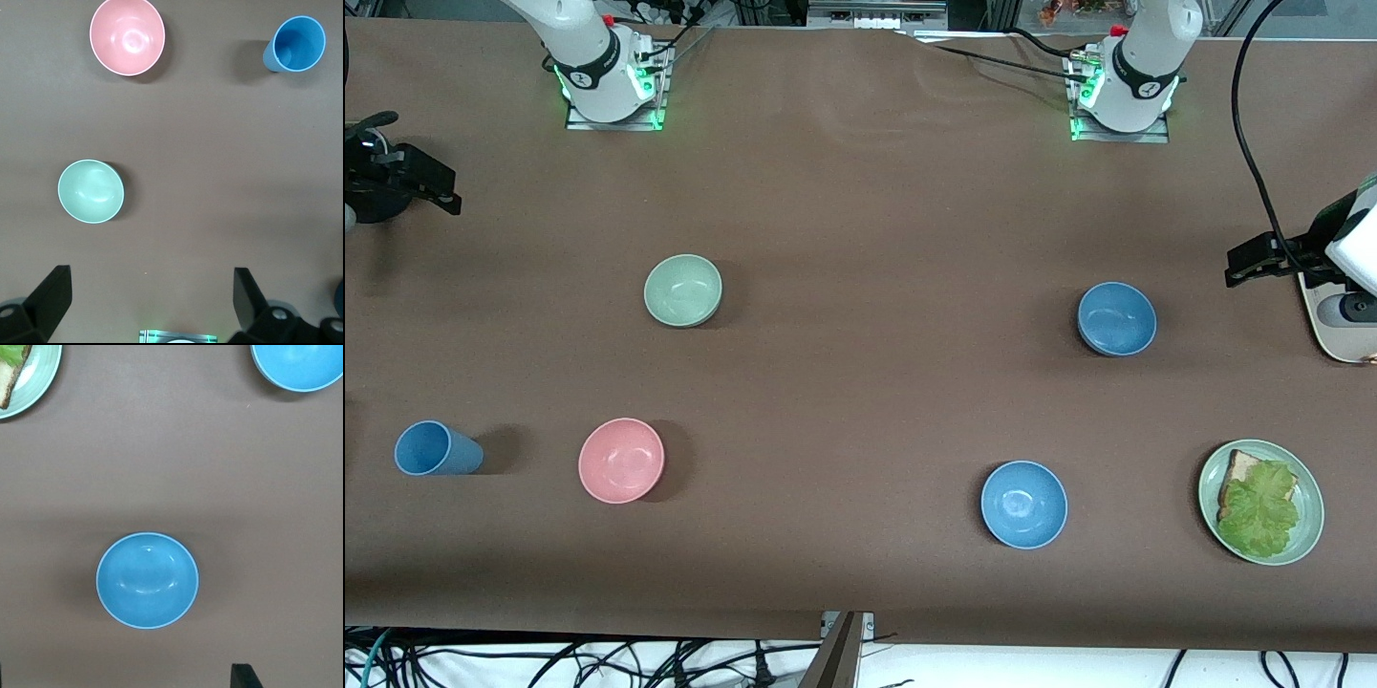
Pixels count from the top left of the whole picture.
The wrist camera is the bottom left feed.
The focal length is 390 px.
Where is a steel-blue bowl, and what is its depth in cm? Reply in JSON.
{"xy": [148, 580], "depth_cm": 55.5}
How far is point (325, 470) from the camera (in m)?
0.537
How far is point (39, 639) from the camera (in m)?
0.579
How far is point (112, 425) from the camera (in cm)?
51.7
